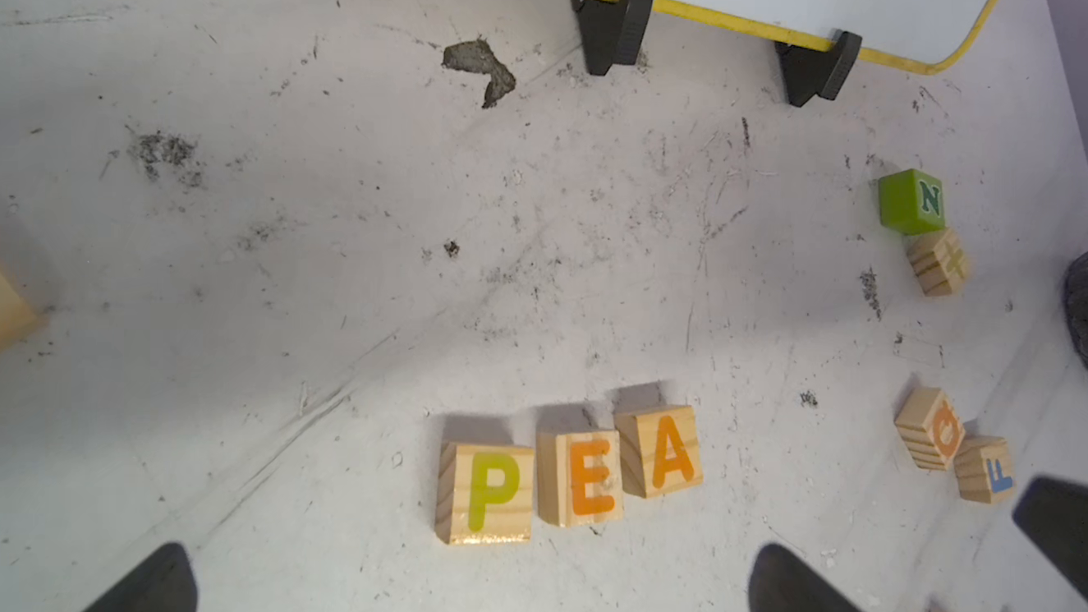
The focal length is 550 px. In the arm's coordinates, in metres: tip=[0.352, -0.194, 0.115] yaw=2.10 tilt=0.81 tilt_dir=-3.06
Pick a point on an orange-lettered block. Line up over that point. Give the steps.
Orange-lettered block: pixel (576, 460)
Going straight down, the gripper lands at: (355, 498)
Gap right in the image ≈ 0.077 m
Gap up in the image ≈ 0.009 m
Image right, in the arm's axes = (cos(yaw), sin(yaw)) = (cos(2.10), sin(2.10)) = (-0.505, 0.863)
Image up, in the arm's axes = (-sin(yaw), cos(yaw)) = (-0.863, -0.505)
Move = gap right * image right + gap up * image up = 0.077 * (-0.505, 0.863) + 0.009 * (-0.863, -0.505) = (-0.047, 0.062) m
New position = tip + move = (0.352, -0.194) + (-0.047, 0.062) = (0.305, -0.132) m
Length of the move = sqrt((-0.047)^2 + 0.062^2) = 0.078 m
Lined up before moving (within 0.02 m)? 0.078 >= 0.02, so no
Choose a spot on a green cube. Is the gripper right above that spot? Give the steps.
Green cube: pixel (911, 193)
Going straight down, the gripper lands at: (355, 498)
Gap right in the image ≈ 0.309 m
Gap up in the image ≈ 0.140 m
Image right, in the arm's axes = (cos(yaw), sin(yaw)) = (cos(2.10), sin(2.10)) = (-0.505, 0.863)
Image up, in the arm's axes = (-sin(yaw), cos(yaw)) = (-0.863, -0.505)
Move = gap right * image right + gap up * image up = 0.309 * (-0.505, 0.863) + 0.140 * (-0.863, -0.505) = (-0.277, 0.196) m
New position = tip + move = (0.352, -0.194) + (-0.277, 0.196) = (0.075, 0.002) m
Length of the move = sqrt((-0.277)^2 + 0.196^2) = 0.339 m
Lined up (within 0.02 m)? 0.339 >= 0.02, so no
